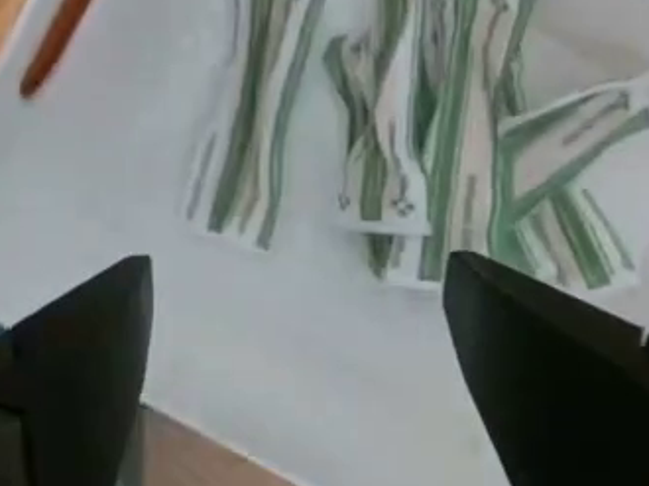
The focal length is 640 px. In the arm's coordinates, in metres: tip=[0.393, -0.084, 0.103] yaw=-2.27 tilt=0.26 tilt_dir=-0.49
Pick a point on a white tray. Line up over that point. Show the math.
White tray: at (252, 343)
Spot straight below the gripper: (286, 195)
Offset right in the image ~ -0.011 m
Offset up in the image ~ -0.051 m
Image right, in the arm's axes = (cos(yaw), sin(yaw)) = (cos(-2.27), sin(-2.27)) = (-0.644, -0.765)
Image up, in the arm's axes = (-sin(yaw), cos(yaw)) = (0.765, -0.644)
Move = offset right * image right + offset up * image up = -0.011 * (-0.644, -0.765) + (-0.051) * (0.765, -0.644) = (-0.032, 0.041) m
Target = tip + move = (0.393, -0.084) + (-0.032, 0.041) = (0.361, -0.043) m
Distance to move = sqrt((-0.032)**2 + 0.041**2) = 0.052 m
Already lined up (within 0.02 m)? 0.052 >= 0.02, so no
